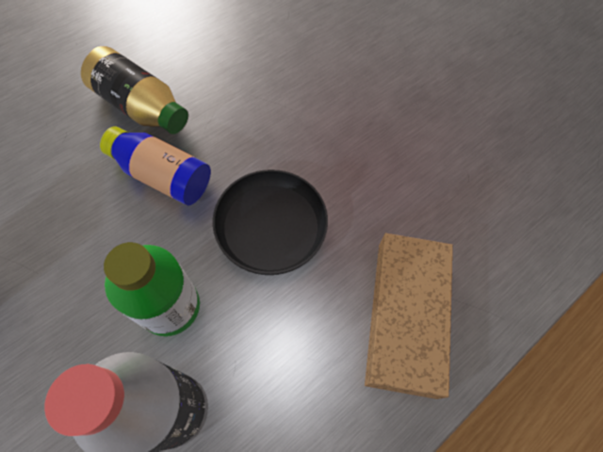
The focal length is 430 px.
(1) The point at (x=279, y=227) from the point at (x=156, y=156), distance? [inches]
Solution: 5.2 inches
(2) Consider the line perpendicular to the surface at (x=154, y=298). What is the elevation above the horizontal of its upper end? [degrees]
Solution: 32 deg
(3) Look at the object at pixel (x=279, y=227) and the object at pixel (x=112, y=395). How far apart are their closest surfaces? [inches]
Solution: 3.9 inches
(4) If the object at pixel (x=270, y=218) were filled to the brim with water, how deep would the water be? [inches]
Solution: 0.7 inches
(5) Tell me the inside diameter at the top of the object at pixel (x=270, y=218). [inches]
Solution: 4.1 inches
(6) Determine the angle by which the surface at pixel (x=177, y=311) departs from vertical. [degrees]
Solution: 0 deg
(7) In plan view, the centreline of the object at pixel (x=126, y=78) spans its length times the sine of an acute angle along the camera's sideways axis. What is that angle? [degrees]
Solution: 57 deg
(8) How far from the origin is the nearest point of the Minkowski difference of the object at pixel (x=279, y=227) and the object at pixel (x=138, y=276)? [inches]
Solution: 1.5 inches
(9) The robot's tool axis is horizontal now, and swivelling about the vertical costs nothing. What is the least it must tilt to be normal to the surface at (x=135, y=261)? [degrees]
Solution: 90 deg
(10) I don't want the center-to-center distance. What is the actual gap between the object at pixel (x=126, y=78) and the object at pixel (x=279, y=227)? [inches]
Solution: 3.4 inches
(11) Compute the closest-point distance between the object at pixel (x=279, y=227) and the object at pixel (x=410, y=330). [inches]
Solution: 2.1 inches
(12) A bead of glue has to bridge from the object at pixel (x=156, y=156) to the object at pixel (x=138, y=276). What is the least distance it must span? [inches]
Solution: 2.6 inches
